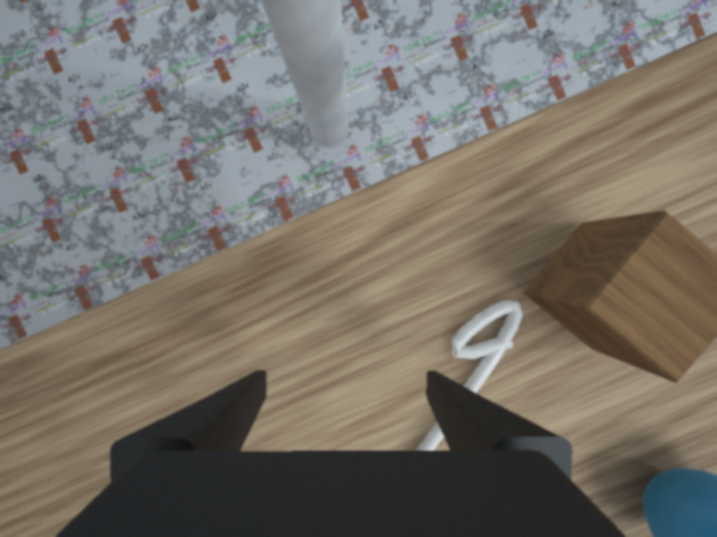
Query: Find the distance between the ball at <682, 504> and the camera. Report lengths in centimeters. No need to be exact.
Result: 14 cm
Query: Next: depth of the spot at pixel <245, 186> minus depth of the spot at pixel <576, 409>. Report lengths in centimeters. No need to be exact.
Result: 60 cm
Query: distance camera the block at <635, 291>
Report lengths in centimeters. No need to be exact.
Result: 12 cm
Query: Range to the spot at pixel <249, 277> in centimeters? No need to be exact.
Result: 16 cm
Query: From where this photo was taken, how far away is the spot at pixel <2, 367> in centimeters? No need to be exact.
Result: 17 cm
Query: How far do you reckon the ball at <682, 504> is from the block at <635, 291> in centimeters? No need to be exact.
Result: 11 cm
Query: Is the distance from the camera to the spot at pixel <146, 348> smaller than the distance from the camera to the spot at pixel <493, 45>?
Result: yes
Query: The spot at pixel <245, 186> from the spot at pixel <576, 409>, distance in centimeters? No need to be exact.
Result: 76 cm
